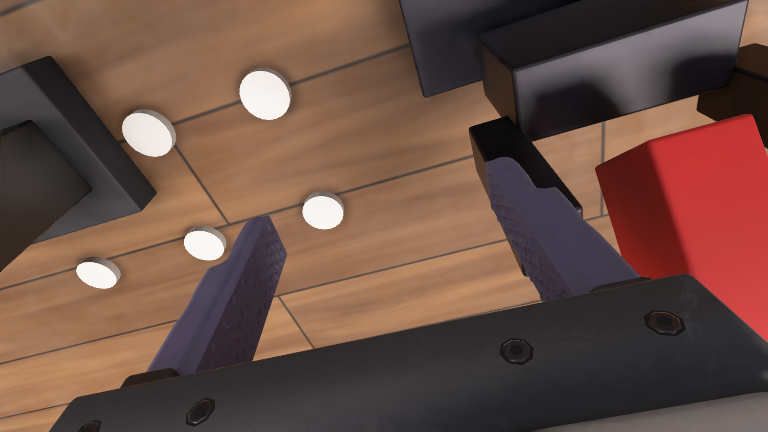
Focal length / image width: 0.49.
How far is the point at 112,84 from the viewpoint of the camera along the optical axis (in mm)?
284

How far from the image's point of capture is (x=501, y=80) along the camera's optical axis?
0.203 metres

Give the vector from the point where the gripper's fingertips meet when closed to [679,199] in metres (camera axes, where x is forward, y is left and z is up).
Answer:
(-0.013, -0.108, 0.004)

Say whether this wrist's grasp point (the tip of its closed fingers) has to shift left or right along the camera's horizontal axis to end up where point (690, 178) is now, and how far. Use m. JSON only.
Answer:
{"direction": "right", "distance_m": 0.112}

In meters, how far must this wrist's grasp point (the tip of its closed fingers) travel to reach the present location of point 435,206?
0.207

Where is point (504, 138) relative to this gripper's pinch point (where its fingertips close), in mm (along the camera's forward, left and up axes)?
(38, -61, 36)

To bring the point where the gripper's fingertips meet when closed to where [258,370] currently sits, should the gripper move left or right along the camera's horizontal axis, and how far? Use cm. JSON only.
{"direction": "left", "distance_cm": 2.0}

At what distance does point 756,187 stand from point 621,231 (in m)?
0.054

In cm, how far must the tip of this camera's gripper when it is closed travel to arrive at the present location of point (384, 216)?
20.6

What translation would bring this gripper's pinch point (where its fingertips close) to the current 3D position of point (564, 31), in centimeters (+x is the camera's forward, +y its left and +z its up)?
(4.4, -9.3, 9.1)

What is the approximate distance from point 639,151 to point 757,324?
7.1 centimetres

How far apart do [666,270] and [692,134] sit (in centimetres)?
5.3

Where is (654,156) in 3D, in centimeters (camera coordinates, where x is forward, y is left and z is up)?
(14.2, -9.9, 2.2)

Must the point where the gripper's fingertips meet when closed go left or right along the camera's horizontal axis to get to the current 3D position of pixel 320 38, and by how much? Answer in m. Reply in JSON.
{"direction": "left", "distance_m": 0.043}

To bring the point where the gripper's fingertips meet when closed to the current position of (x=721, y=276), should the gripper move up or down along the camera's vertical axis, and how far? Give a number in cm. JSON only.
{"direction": "down", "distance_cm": 2.3}

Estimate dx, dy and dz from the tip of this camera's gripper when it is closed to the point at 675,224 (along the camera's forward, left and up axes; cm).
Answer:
(-1.3, -10.7, -0.5)

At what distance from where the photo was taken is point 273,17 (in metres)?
0.261

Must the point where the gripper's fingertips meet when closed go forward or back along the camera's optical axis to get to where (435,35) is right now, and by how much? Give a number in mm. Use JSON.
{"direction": "forward", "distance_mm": 89}

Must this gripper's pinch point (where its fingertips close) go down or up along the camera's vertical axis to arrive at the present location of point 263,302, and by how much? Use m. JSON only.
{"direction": "down", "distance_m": 0.031}

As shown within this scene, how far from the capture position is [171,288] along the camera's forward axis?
406mm
